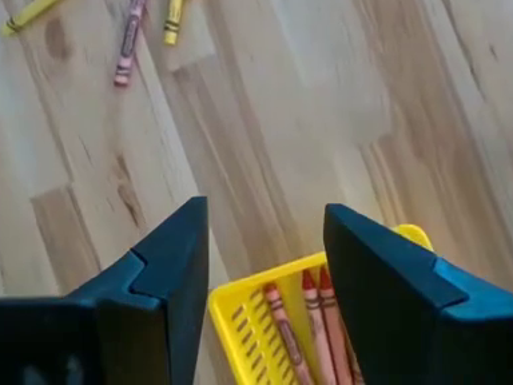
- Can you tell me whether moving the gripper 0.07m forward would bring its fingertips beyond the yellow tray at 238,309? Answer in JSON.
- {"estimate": false}
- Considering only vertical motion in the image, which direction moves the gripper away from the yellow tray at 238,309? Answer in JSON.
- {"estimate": "up"}
